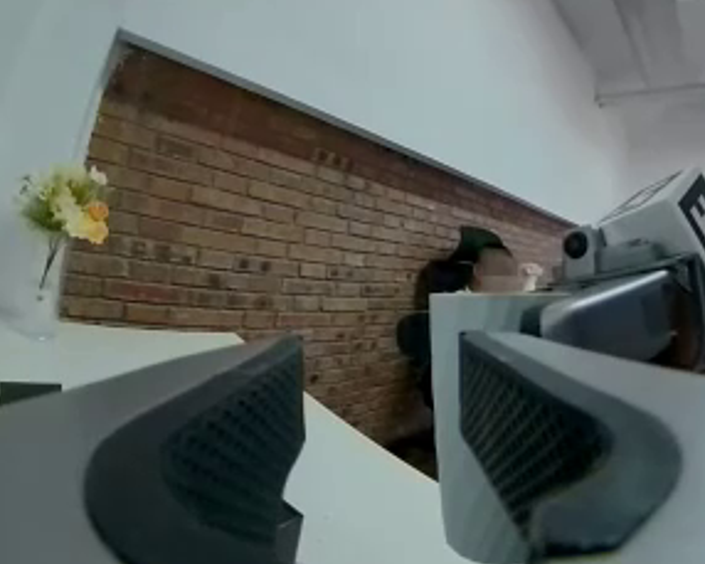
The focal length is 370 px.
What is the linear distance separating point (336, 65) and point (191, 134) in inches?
19.11

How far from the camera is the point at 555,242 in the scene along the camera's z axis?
9.353ft

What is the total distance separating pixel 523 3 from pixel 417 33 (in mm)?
1162

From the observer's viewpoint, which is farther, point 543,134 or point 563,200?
point 563,200

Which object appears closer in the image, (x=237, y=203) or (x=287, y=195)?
(x=237, y=203)

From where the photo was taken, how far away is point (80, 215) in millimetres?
545

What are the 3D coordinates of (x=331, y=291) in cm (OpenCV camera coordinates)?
(-7.6, 3.7, 138.0)

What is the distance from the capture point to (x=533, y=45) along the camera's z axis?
180.8 cm

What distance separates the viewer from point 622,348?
12.2 centimetres

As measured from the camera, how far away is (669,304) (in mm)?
129

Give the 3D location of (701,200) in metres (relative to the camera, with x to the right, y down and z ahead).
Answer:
(0.194, -0.031, 0.156)

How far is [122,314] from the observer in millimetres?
933

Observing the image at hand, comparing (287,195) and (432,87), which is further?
(432,87)

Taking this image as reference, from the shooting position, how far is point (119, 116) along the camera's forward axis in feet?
2.582

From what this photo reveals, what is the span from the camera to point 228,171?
1.011m

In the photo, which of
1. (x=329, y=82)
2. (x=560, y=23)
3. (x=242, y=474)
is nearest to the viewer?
(x=242, y=474)

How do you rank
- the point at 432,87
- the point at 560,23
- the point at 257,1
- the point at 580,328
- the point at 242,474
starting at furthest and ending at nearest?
the point at 560,23
the point at 432,87
the point at 257,1
the point at 580,328
the point at 242,474

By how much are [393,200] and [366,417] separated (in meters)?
0.945

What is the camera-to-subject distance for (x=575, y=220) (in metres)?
2.695

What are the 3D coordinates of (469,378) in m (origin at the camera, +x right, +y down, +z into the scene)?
(0.032, 0.028, 0.104)

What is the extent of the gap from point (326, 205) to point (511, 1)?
5.419 ft

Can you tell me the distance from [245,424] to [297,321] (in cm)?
124.2

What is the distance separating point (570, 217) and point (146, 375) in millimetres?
3121
